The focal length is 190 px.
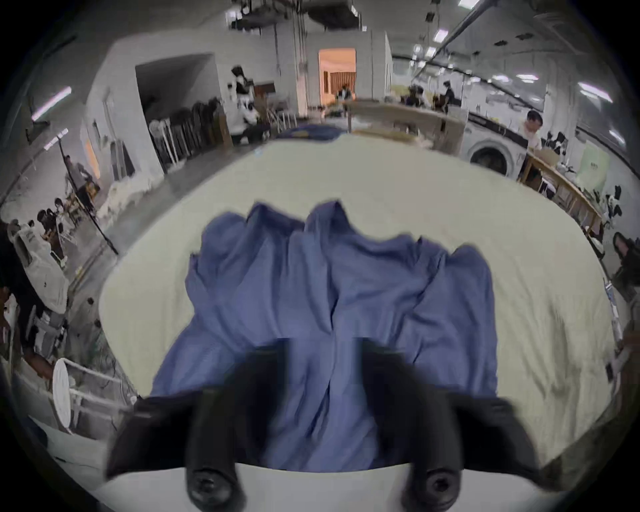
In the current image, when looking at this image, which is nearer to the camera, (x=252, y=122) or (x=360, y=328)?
(x=360, y=328)

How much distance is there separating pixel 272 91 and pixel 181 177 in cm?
358.5

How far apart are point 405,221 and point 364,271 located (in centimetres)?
15.5

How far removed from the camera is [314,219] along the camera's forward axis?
253 millimetres

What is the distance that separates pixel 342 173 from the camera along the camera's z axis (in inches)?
17.96

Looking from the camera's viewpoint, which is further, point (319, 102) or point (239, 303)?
point (319, 102)

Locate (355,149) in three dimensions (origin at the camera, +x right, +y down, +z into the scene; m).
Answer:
(0.130, -0.394, 0.617)

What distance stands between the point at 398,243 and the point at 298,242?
13.4cm

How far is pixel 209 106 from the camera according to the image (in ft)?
8.523

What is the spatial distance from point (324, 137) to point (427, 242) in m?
0.644

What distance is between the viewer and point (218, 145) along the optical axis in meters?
3.275

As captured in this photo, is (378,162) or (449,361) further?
(378,162)

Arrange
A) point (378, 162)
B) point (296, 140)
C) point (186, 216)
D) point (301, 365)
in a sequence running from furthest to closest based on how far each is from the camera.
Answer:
point (296, 140) > point (378, 162) > point (186, 216) > point (301, 365)

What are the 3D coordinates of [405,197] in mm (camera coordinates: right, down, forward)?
(187, -130, 378)

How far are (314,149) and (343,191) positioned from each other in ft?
1.066

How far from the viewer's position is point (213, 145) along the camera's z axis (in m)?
3.330

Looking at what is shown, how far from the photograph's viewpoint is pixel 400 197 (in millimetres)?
376

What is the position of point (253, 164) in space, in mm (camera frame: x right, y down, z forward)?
(-209, -288, 526)

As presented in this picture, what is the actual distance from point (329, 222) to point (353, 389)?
0.203m

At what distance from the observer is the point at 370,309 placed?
19.9 centimetres

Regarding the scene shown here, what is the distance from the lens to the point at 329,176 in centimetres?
43.9

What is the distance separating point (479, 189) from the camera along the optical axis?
1.503 feet

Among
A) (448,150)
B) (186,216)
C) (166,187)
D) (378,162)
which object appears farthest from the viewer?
(166,187)
